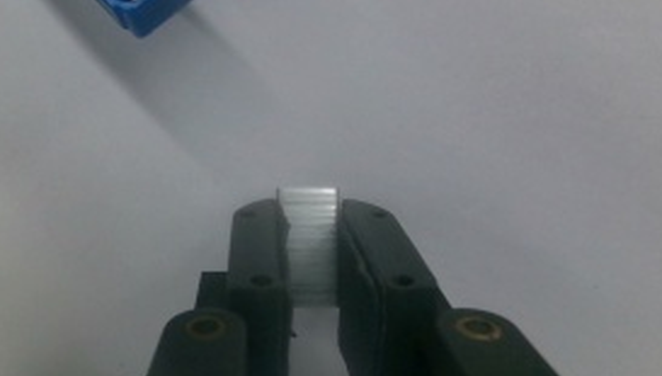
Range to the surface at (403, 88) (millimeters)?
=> 134 millimeters
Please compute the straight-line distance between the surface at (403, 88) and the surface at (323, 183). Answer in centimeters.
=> 3.1 centimeters
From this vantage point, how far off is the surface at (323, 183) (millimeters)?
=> 127 millimeters
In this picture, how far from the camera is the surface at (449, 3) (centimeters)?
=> 13.9 centimeters
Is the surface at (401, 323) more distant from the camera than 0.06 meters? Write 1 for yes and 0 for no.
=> 1
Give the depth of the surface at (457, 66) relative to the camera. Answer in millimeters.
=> 137 millimeters
